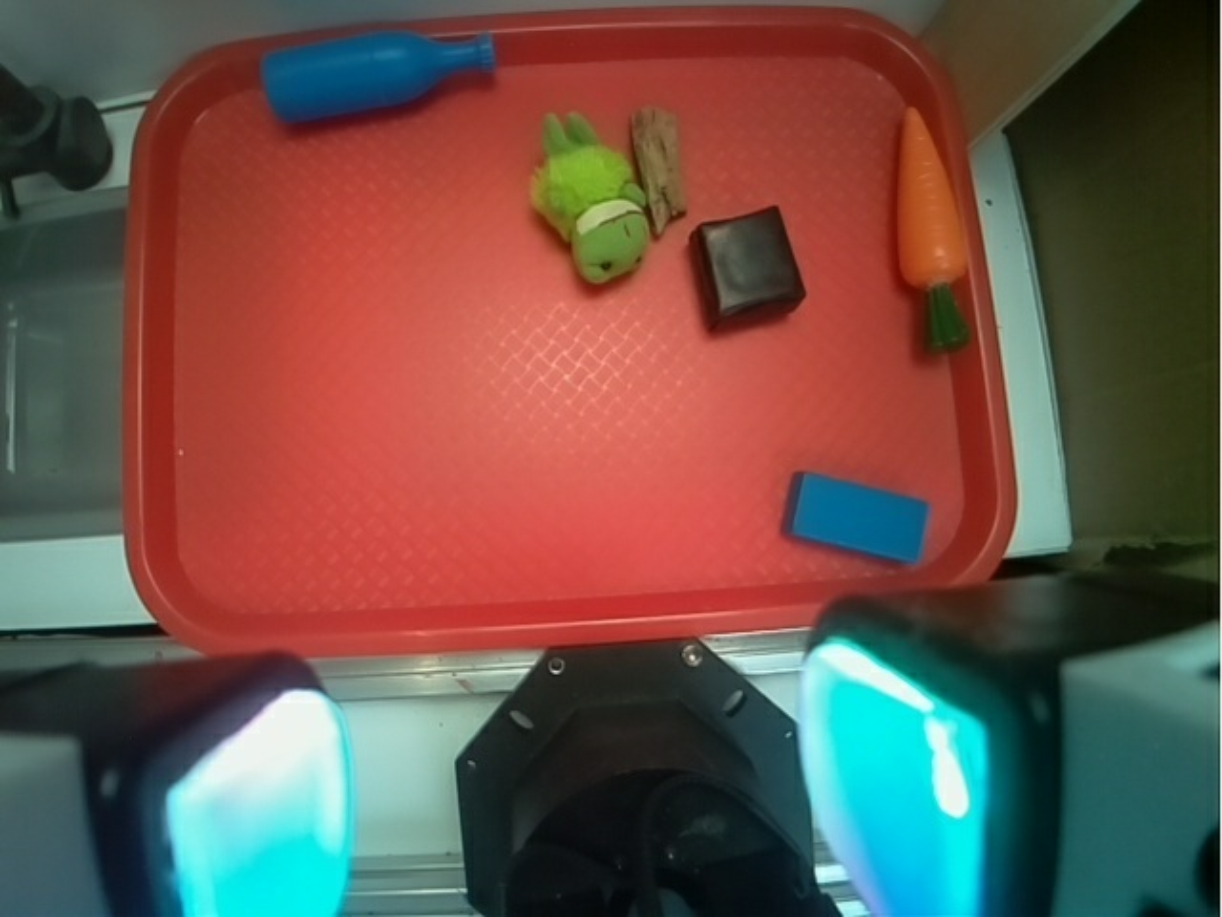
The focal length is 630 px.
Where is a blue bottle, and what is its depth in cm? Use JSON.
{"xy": [379, 67], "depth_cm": 28.4}
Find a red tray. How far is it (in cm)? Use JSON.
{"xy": [409, 440], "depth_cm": 30.0}
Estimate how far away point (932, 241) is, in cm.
28.8
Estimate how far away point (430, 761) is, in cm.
29.9
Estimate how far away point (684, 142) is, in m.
0.310
